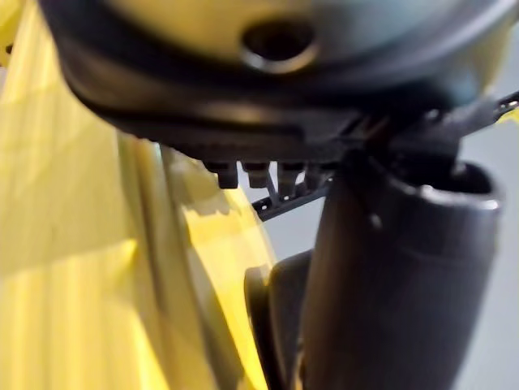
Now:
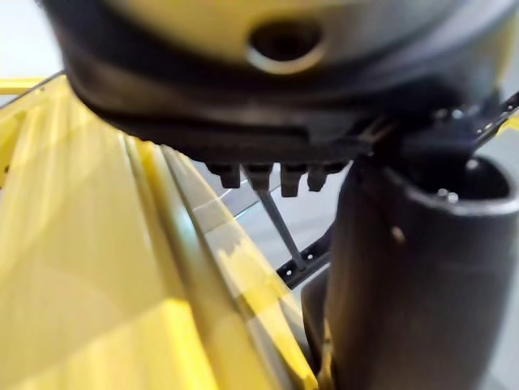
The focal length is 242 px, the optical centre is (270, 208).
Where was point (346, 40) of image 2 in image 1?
moved
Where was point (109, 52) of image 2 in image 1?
on the gripper
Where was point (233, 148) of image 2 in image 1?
on the gripper
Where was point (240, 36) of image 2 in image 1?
moved
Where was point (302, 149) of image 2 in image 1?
on the gripper
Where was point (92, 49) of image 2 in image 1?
on the gripper
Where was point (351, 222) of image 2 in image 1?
on the gripper
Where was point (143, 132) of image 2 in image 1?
on the gripper
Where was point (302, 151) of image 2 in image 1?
on the gripper
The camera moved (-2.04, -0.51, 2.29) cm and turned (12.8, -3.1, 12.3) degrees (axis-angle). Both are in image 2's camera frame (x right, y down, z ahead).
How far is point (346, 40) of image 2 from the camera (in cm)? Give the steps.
Match in image 1: it moved, so can't triangulate
Depth ≈ 4.2 cm
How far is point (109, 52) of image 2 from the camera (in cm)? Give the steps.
Match in image 1: it moves with the camera, so can't triangulate
Depth ≈ 4.3 cm
